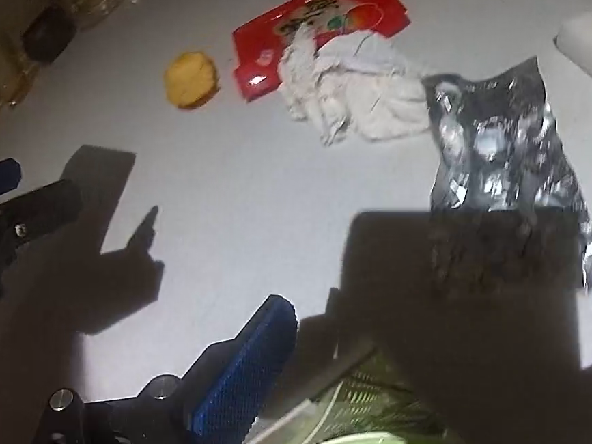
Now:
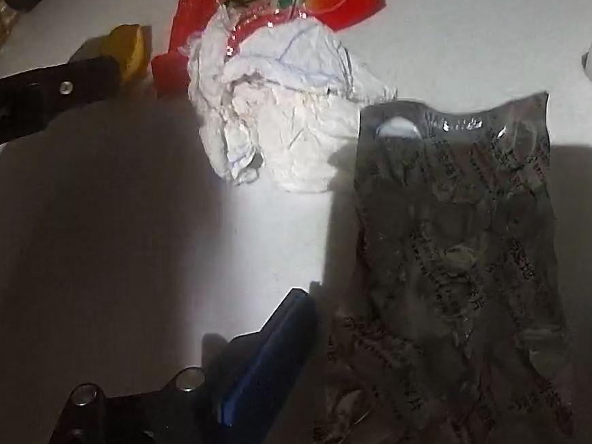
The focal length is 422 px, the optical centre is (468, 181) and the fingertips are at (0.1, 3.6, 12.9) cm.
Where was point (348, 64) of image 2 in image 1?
[401, 56]
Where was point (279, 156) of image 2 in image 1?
[365, 117]
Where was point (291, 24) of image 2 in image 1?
[356, 34]
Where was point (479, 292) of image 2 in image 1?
[518, 176]
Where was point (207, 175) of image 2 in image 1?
[307, 140]
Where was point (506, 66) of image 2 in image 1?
[504, 50]
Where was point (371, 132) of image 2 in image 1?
[431, 90]
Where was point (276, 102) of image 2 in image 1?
[356, 82]
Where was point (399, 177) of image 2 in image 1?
[455, 116]
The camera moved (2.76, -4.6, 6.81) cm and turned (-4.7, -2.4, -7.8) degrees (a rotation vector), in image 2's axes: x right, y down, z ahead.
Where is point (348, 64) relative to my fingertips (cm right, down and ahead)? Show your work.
Match in image 1: (401, 56)
Lens distortion: small
Corrected for the turn = (401, 56) rotated by (4.7, 2.4, 7.8) degrees = (438, 11)
Disparity in x = 438 - 348 = 90 px
Pixels from centre = 438 - 468 = -30 px
Depth = (focal length * move right - pixels from centre * move ahead) / disparity = (422 * 2.76 - (-30) * 6.81) / 90 = (1164.72 - (-204.3)) / 90 = 1369.02 / 90 = 15.2 cm
Right of the camera: about -4.6 cm
Down from the camera: about -4.4 cm
From the fingertips = (right, down, depth) - fingertips = (-4.6, -4.4, 15.2) - (0.1, 3.6, 12.9) = (-4.7, -8.0, 2.3) cm
Between the fingers? no
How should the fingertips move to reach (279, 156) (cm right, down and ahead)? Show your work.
Match in image 1: (365, 117)
Lens distortion: too large to triangulate
Estimated depth: about 13.2 cm
Right of the camera: about -6.4 cm
Down from the camera: about -0.8 cm
From the fingertips = (right, down, depth) - fingertips = (-6.4, -0.8, 13.2) - (0.1, 3.6, 12.9) = (-6.5, -4.4, 0.3) cm
Between the fingers? no
